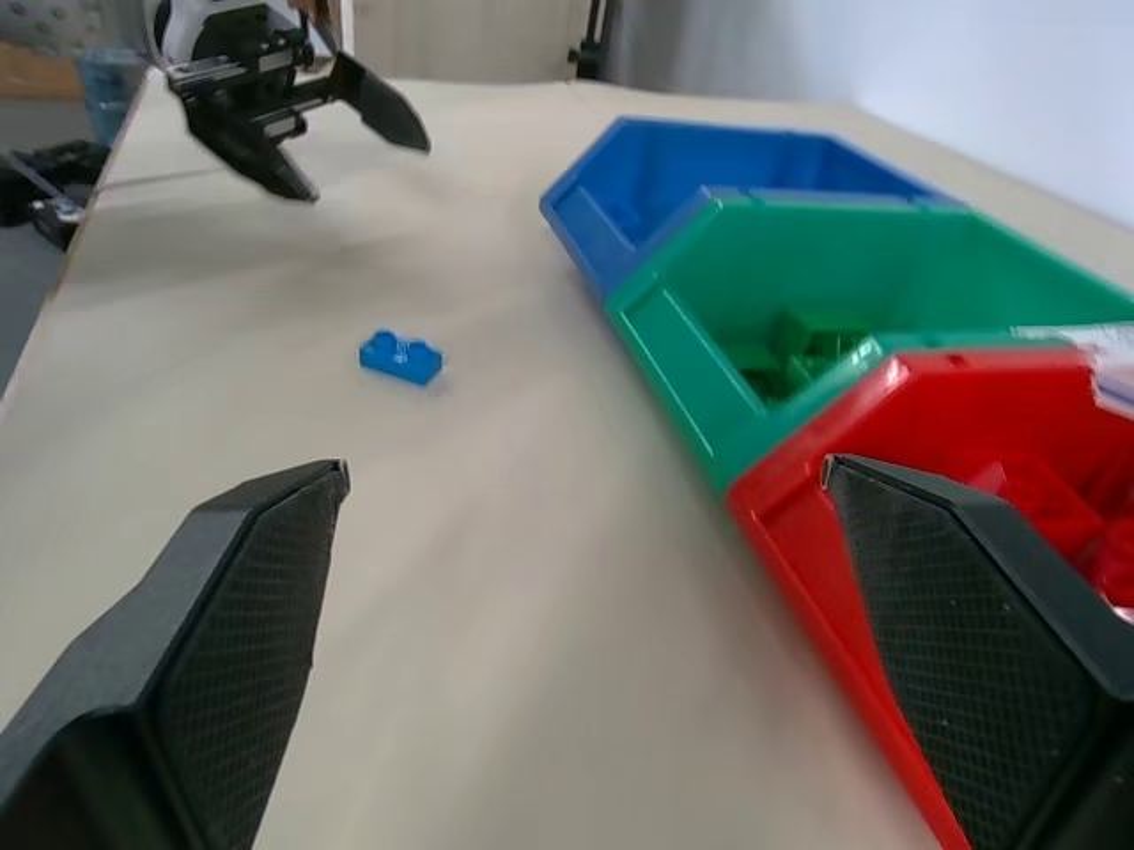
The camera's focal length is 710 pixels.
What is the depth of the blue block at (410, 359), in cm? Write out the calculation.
Actual span ≈ 3.4 cm
Edges: (363, 344), (440, 369)
Span in pixels = √((440 − 363)² + (369 − 344)²) = 81 px
Distance = focal length × actual span / span in pixels = 710 × 3.4 / 81 = 29.8 cm
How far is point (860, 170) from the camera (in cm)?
38.6
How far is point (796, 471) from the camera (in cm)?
20.0
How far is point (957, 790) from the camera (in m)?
0.07
